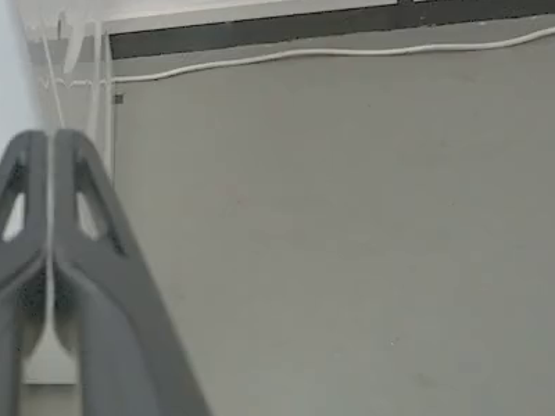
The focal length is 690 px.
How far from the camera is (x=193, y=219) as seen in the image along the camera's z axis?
76.1cm

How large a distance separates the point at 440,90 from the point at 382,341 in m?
0.368

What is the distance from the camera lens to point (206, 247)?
73.7 centimetres

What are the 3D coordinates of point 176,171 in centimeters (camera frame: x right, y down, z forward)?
(-11.4, -4.2, 81.3)

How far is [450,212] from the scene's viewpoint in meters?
0.782

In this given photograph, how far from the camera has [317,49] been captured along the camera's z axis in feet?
3.159

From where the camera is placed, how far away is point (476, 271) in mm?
736

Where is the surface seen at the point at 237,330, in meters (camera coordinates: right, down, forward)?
(-0.038, 0.111, 0.670)

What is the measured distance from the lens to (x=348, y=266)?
2.395ft

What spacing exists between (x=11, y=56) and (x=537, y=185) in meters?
0.614

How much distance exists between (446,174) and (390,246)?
0.122 meters

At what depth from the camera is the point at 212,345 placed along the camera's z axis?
654 millimetres

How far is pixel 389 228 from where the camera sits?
76.5cm

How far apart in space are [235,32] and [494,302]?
1.503ft

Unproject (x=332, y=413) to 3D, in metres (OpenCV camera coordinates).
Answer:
(0.038, 0.164, 0.623)

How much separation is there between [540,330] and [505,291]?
4.3 centimetres

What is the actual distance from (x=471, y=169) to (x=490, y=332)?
0.201 meters

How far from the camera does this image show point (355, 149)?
2.771 ft
